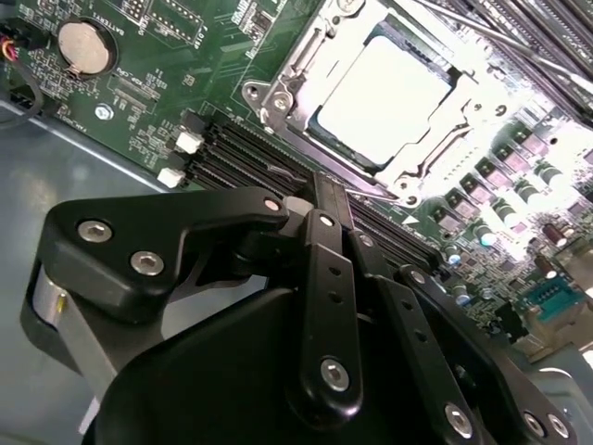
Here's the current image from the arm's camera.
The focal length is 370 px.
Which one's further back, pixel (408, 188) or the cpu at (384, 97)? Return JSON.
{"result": "pixel (408, 188)"}
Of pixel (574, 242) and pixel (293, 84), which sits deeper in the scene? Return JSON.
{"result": "pixel (574, 242)"}
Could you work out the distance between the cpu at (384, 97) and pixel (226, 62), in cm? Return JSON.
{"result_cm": 6.8}
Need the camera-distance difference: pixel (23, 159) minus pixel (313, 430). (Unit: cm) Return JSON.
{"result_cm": 10.6}
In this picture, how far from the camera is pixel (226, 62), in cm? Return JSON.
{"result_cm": 15.5}
